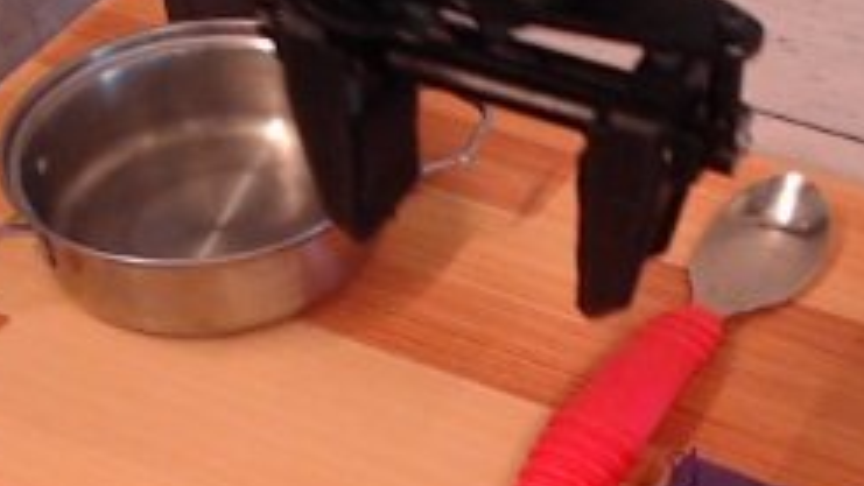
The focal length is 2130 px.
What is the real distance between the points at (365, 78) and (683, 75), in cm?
6.7
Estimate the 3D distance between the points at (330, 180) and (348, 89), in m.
0.023
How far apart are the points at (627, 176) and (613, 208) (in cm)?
0.9
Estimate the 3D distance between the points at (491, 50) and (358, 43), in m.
0.026
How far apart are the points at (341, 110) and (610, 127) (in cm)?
5.7
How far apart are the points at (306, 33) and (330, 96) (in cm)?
1.3
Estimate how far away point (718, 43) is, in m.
0.376
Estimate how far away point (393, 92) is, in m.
0.429
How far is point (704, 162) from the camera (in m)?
0.394
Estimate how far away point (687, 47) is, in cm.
37.6
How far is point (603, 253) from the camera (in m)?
0.408
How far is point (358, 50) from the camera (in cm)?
40.7
